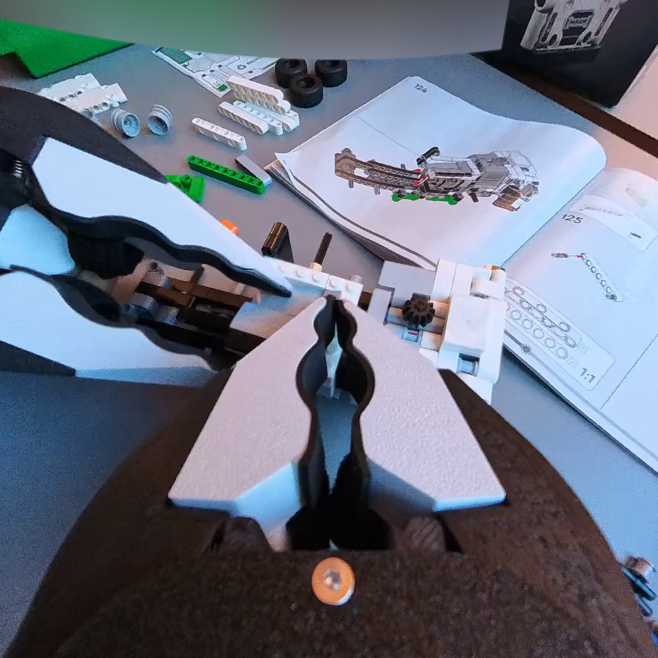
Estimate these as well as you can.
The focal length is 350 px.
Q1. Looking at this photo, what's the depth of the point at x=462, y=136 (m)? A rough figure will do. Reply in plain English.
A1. In camera coordinates, the point at x=462, y=136 has a depth of 0.29 m.

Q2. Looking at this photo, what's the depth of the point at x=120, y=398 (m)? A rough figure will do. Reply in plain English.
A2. In camera coordinates, the point at x=120, y=398 has a depth of 0.21 m.

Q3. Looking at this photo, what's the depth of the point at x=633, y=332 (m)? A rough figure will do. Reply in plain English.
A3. In camera coordinates, the point at x=633, y=332 has a depth of 0.20 m.

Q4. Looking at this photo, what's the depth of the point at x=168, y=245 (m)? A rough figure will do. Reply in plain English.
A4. In camera coordinates, the point at x=168, y=245 has a depth of 0.14 m.

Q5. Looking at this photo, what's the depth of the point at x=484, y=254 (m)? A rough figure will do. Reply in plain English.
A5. In camera coordinates, the point at x=484, y=254 has a depth of 0.22 m.

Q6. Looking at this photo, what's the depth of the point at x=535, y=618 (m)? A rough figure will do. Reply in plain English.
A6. In camera coordinates, the point at x=535, y=618 has a depth of 0.04 m.

